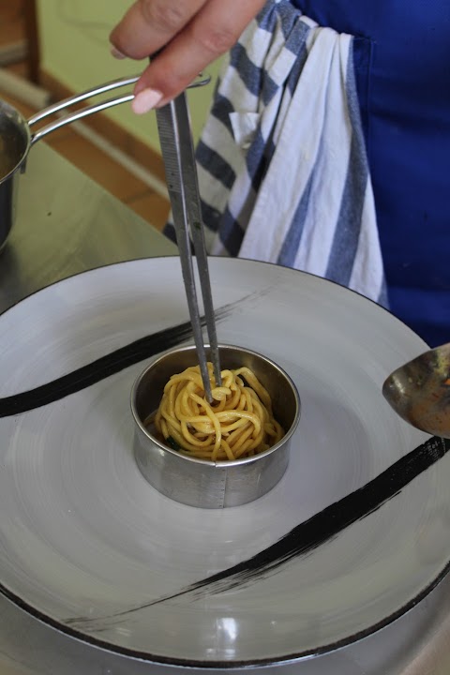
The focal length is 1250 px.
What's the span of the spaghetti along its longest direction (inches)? about 2.7 in
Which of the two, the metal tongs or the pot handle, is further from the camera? the pot handle
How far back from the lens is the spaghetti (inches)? about 25.9 in
